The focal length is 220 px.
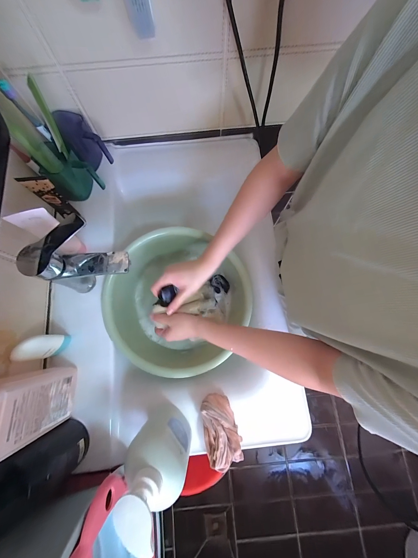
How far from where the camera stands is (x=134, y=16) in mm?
330

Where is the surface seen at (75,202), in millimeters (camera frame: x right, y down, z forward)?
(-313, -179, 516)

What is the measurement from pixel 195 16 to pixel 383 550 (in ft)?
7.176

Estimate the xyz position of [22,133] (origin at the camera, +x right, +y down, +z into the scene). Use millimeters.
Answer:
(-341, -265, 401)

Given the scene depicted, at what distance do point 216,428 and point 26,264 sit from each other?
0.401m

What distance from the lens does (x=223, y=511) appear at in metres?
1.118

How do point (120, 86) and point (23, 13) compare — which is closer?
point (23, 13)

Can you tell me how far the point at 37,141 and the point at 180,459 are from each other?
612mm

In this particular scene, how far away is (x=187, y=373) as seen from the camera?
45.8 centimetres

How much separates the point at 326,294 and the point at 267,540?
159.2cm

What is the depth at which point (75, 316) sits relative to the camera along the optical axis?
455 mm

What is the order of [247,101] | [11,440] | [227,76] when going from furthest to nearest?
[247,101] → [227,76] → [11,440]

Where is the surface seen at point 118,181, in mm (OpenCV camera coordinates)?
(-223, -240, 541)

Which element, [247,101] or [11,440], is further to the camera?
[247,101]

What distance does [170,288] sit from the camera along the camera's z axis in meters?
0.408

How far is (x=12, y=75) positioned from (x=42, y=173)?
6.70 inches

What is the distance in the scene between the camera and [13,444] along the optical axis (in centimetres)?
28.1

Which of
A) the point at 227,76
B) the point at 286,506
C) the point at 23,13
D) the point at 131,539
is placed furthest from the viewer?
the point at 286,506

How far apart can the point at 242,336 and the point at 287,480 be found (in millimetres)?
1308

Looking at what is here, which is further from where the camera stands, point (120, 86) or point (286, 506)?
point (286, 506)

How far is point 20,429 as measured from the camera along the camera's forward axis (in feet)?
0.956

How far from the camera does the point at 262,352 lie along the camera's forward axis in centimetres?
35.5

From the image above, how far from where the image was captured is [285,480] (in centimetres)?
117.5
